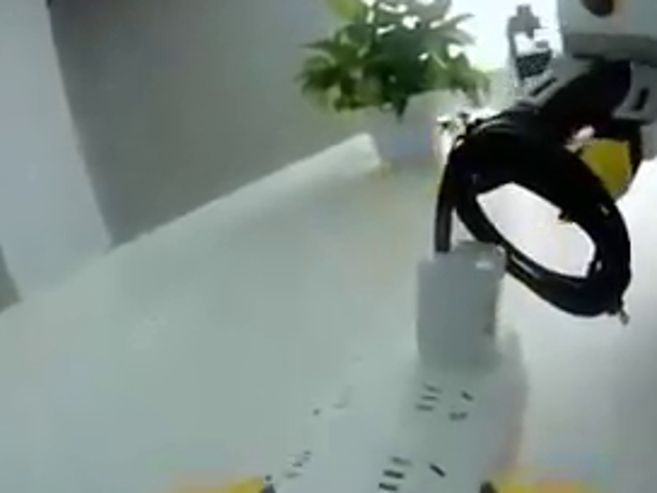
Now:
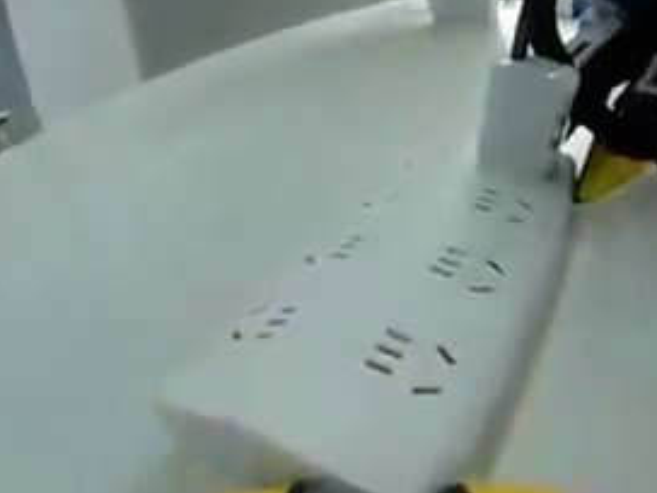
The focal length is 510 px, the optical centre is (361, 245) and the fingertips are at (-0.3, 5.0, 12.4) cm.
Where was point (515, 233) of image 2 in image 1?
[458, 429]
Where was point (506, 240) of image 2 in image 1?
[449, 440]
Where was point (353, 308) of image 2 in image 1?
out of view
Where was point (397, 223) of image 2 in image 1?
[344, 434]
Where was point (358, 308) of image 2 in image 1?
out of view
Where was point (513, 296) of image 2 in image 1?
out of view
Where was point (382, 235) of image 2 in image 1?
[331, 449]
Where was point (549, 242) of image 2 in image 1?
[496, 427]
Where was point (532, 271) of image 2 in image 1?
[480, 462]
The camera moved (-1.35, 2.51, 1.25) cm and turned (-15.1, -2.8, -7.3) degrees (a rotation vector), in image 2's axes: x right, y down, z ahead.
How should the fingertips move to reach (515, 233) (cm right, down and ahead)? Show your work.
Match in image 1: (458, 429)
Lens distortion: too large to triangulate
Depth by eye ≈ 19.4 cm
Right of the camera ≈ 6.1 cm
Down from the camera ≈ -0.5 cm
Offset = (right, down, depth) − fingertips = (6.1, -0.5, 19.4) − (-0.3, 5.0, 12.4) = (6.4, -5.5, 7.0) cm
Between the fingers? no
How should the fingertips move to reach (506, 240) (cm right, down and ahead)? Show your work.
Match in image 1: (449, 440)
Lens distortion: too large to triangulate
Depth by eye ≈ 18.7 cm
Right of the camera ≈ 5.5 cm
Down from the camera ≈ -0.2 cm
Offset = (right, down, depth) − fingertips = (5.5, -0.2, 18.7) − (-0.3, 5.0, 12.4) = (5.8, -5.2, 6.3) cm
Between the fingers? no
